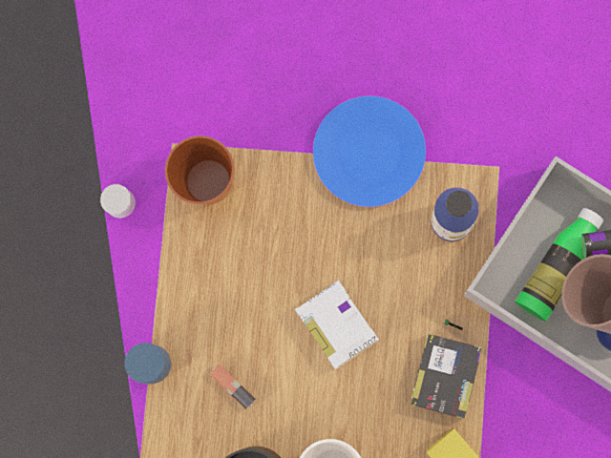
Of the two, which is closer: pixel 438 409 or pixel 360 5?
pixel 438 409

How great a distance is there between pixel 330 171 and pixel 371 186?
0.057m

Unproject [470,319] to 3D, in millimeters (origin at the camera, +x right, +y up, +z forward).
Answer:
(211, -116, 1595)

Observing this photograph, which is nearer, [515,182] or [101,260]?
[515,182]

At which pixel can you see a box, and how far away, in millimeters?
(446, 376), 1558 millimeters

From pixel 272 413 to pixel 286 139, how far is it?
0.358 m

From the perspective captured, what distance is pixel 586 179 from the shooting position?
1535mm

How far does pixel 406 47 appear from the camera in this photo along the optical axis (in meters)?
1.649

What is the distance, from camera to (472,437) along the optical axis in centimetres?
157.4

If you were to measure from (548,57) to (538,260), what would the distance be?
270 mm

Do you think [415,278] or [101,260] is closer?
[415,278]

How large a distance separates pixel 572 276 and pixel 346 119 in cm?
36.0

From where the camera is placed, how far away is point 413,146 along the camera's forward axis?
1618 millimetres

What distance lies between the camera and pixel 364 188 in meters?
1.618

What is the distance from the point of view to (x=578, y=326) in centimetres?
158.2

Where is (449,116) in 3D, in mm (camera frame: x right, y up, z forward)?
(189, 147, 1633)

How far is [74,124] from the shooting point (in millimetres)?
2509

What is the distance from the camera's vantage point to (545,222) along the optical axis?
1.603m
